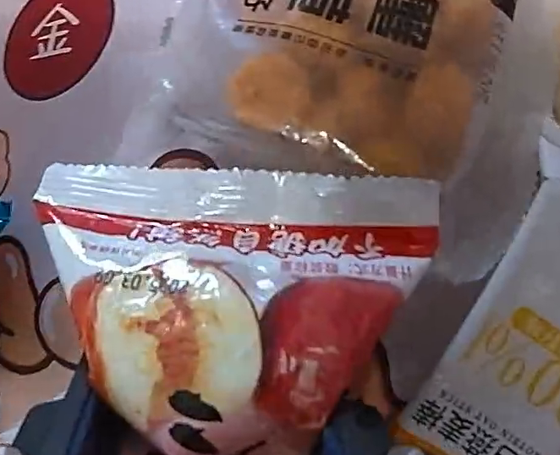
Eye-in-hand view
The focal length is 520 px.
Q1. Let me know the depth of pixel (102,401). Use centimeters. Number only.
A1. 9.8

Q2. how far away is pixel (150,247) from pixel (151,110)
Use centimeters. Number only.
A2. 8.9

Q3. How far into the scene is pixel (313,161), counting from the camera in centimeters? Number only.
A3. 12.3

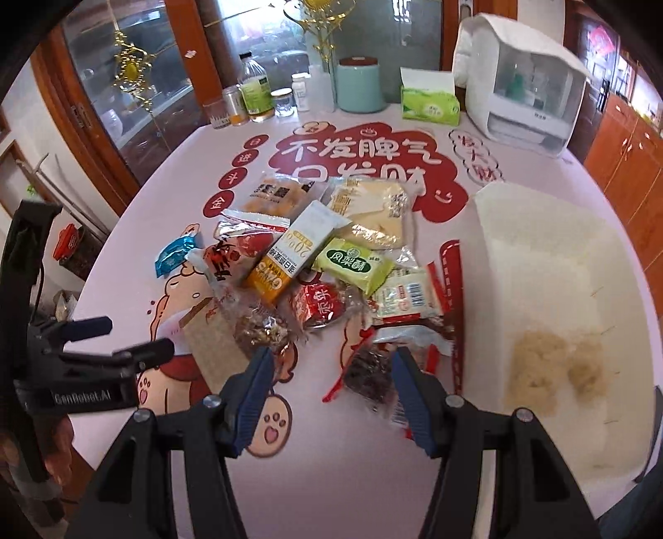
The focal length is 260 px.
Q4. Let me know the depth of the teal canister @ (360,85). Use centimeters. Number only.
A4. 41.8

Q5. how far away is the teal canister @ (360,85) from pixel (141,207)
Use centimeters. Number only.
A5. 54.1

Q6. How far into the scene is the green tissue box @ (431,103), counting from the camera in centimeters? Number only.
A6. 40.5

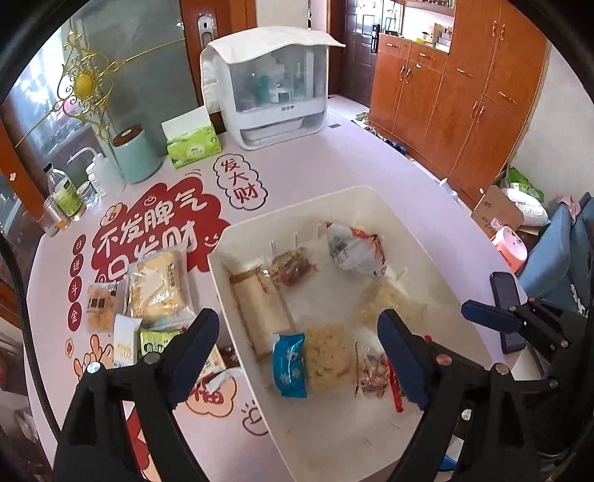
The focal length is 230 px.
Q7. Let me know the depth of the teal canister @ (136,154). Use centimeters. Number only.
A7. 42.0

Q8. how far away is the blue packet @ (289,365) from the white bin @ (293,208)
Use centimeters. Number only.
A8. 19.0

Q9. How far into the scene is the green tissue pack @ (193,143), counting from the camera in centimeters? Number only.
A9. 46.7

